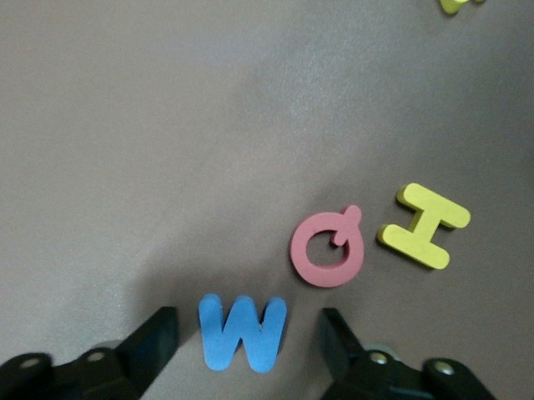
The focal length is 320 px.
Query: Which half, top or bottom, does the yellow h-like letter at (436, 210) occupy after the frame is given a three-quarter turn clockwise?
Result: top
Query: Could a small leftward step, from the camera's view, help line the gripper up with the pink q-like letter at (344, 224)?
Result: no
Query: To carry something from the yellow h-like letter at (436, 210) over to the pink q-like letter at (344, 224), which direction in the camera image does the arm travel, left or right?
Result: left
